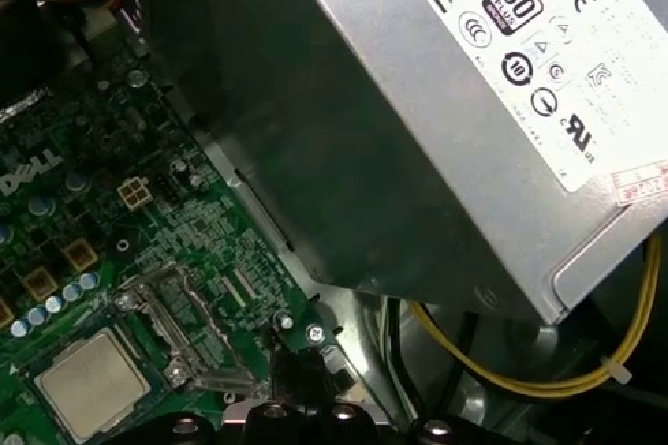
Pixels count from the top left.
The depth of the silver power supply is 102 mm.
The real width of the cpu is roughly 33 mm.
The actual distance between the cpu @ (x=92, y=381) and the silver power supply @ (x=444, y=32) is close to 180 mm.
Relative to the camera, the cpu sits at a depth of 205 mm.
